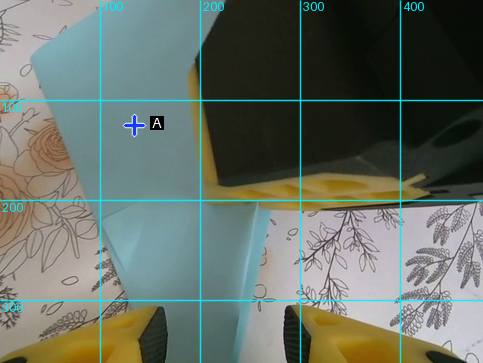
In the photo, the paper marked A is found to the left of the gripper.
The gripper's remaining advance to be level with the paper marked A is 3.1 inches.
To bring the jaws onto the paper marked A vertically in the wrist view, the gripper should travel 1.5 inches up.
